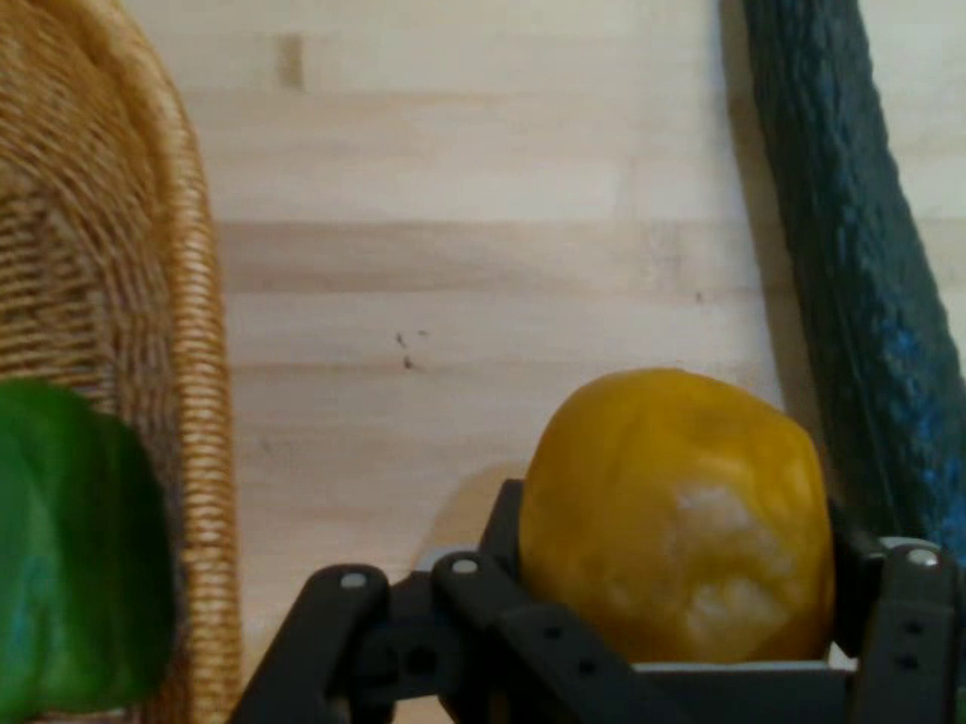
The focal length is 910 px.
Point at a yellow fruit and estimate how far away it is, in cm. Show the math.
Pixel: (675, 513)
Opposite edges: (521, 516), (827, 516)
Size in the image = 827 - 521 = 306 px
True size ~ 4.8 cm
Distance from the camera = focal length * true size / size in the image = 910 * 4.8 / 306 = 14.3 cm
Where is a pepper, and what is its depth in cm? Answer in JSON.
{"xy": [85, 546], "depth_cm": 21.2}
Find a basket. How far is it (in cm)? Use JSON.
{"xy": [112, 315], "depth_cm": 27.7}
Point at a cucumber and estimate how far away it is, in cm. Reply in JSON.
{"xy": [883, 358], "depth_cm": 26.4}
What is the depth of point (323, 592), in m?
0.13
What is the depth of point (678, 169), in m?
0.31
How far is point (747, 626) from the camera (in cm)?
13.2
